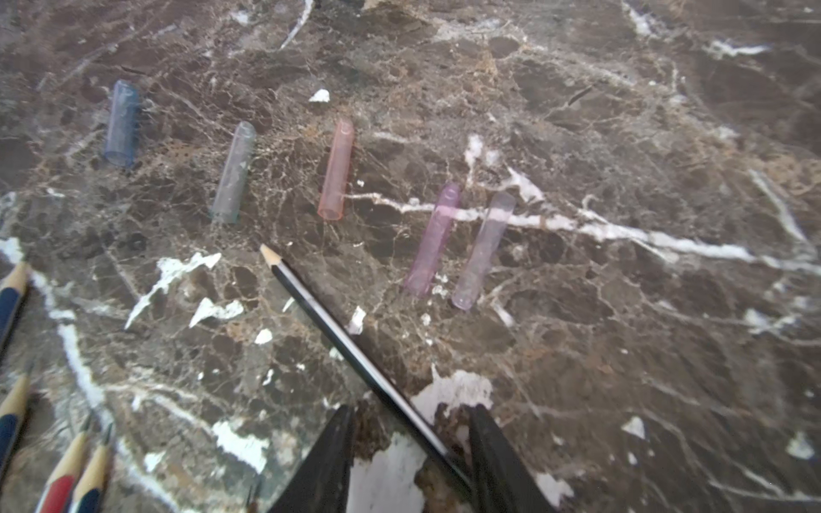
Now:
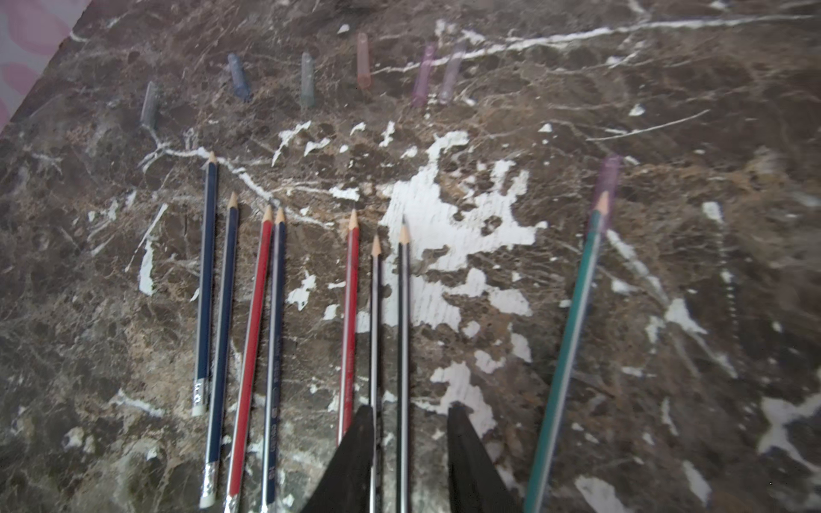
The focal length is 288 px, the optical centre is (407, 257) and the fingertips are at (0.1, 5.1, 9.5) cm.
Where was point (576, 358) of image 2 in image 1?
out of view
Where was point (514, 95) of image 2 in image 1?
[583, 332]
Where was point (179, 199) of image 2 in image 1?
out of view
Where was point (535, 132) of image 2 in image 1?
[615, 429]
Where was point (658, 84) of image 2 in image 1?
out of view
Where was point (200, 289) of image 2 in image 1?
out of view
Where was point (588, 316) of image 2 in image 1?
out of view
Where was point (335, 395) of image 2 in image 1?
out of view
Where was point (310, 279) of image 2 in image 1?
out of view
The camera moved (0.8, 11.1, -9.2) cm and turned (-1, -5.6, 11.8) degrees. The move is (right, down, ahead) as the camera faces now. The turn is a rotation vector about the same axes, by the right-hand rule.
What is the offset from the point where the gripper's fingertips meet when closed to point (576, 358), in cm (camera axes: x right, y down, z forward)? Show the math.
In image 1: out of view, so can't triangulate
Depth by eye: about 14.4 cm
Right of the camera: about 8.5 cm
Down from the camera: about 4.7 cm
From the fingertips = (right, down, depth) - fingertips = (8.5, 4.7, 14.4) - (0.1, 5.1, 9.5) = (8.4, -0.4, 4.9) cm
Is that point where the fingertips would close? no
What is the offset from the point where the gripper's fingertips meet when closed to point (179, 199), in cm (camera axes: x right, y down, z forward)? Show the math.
In image 1: out of view, so can't triangulate
Depth by eye: about 22.9 cm
Right of the camera: about -18.2 cm
Down from the camera: about -4.3 cm
From the fingertips = (right, down, depth) - fingertips = (-18.2, -4.3, 22.9) - (0.1, 5.1, 9.5) = (-18.3, -9.4, 13.4) cm
Is that point where the fingertips would close? no
